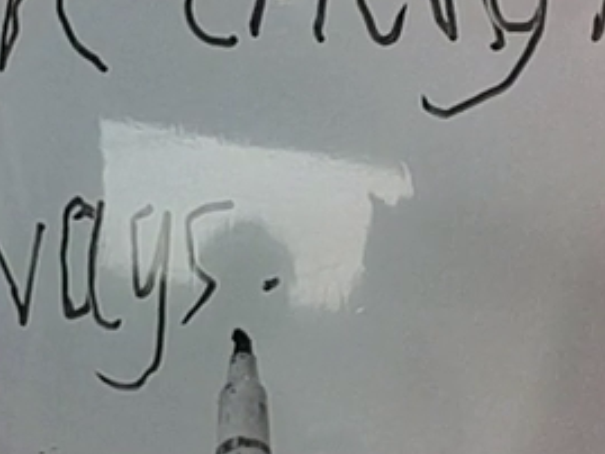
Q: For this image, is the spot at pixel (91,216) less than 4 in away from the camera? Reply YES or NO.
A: NO
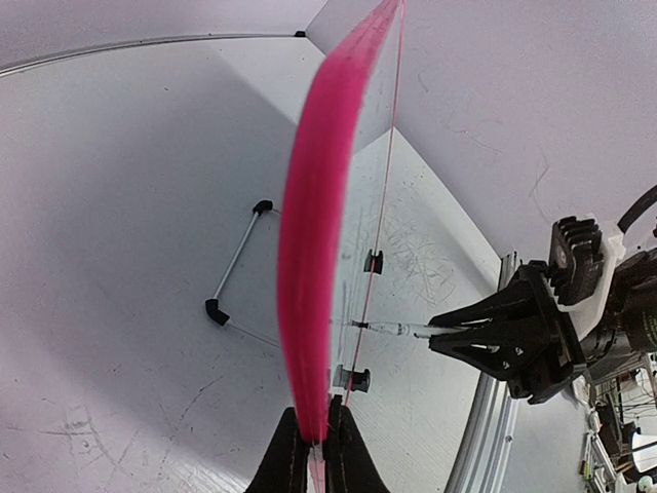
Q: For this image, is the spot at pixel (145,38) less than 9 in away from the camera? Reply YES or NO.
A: NO
